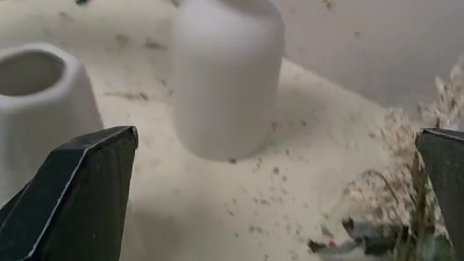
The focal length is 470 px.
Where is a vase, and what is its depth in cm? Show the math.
Pixel: (229, 30)
Opposite edges: (173, 55), (282, 55)
Apparent size = 282 - 173 = 109 px
Physical size ~ 7.1 cm
Depth = focal length * physical size / apparent size = 470 * 7.1 / 109 = 30.6 cm
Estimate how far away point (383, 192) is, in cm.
27.7
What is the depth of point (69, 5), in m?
0.485
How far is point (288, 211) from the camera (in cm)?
31.8
